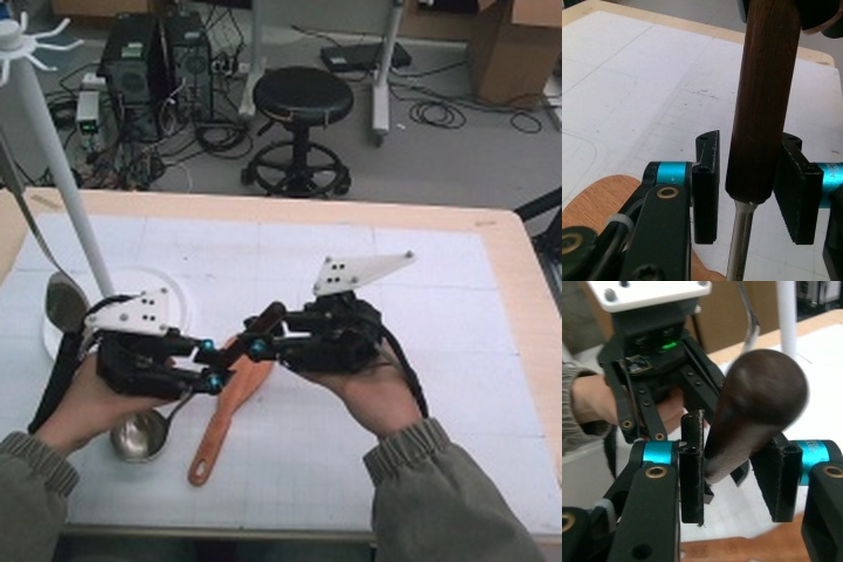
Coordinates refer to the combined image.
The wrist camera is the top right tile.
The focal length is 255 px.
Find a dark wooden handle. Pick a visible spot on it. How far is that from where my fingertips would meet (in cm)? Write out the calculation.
Where the fingertips would meet: pixel (743, 156), depth ≈ 11.4 cm
Dark wooden handle: pixel (762, 105), depth ≈ 8.2 cm
Ahead = object depth - fingertip depth = 8.2 - 11.4 = -3.2 cm
Right of the fingertips ≈ 0.4 cm
Down from the fingertips ≈ -1.8 cm
Distance = √(ahead² + right² + down²) = √((-3.2)² + 0.4² + (-1.8)²) = 3.7 cm
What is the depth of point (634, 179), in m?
0.238
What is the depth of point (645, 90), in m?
0.351
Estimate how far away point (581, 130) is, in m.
0.284
